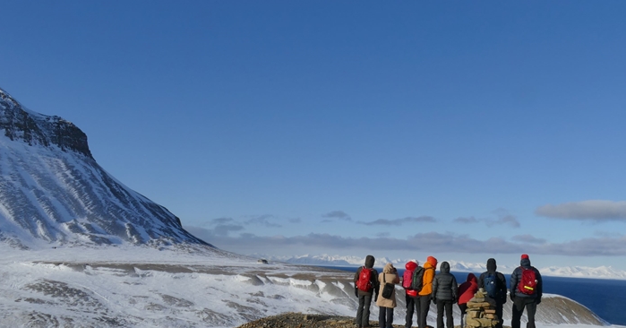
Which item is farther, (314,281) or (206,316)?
(314,281)

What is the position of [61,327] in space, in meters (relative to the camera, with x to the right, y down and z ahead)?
(-21.91, 14.31, 44.53)

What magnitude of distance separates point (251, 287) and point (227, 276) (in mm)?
5058

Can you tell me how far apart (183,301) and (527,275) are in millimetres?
47853

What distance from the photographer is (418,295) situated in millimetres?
15936

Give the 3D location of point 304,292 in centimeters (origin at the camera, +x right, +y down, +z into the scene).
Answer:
(-100, 1640, 6450)

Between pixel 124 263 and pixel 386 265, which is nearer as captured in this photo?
pixel 386 265

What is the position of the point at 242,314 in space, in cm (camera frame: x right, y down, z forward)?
(-747, 1594, 5377)

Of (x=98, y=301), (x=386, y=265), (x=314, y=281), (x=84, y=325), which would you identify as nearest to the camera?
(x=386, y=265)

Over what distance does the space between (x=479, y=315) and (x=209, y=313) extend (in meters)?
43.1

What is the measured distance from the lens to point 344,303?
60.4 meters

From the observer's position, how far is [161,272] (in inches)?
2712

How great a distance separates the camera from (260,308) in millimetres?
56270

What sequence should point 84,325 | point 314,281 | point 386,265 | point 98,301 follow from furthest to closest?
point 314,281 > point 98,301 > point 84,325 > point 386,265

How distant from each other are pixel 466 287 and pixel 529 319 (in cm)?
200

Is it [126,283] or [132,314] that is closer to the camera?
[132,314]

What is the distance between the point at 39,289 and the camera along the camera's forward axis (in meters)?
54.9

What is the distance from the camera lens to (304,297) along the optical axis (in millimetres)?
62490

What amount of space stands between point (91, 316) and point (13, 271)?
71.0 ft

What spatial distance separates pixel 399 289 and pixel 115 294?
112ft

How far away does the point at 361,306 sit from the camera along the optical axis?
16.7 meters

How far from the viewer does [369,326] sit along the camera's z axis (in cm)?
1759

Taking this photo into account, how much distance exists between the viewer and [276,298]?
61148 mm
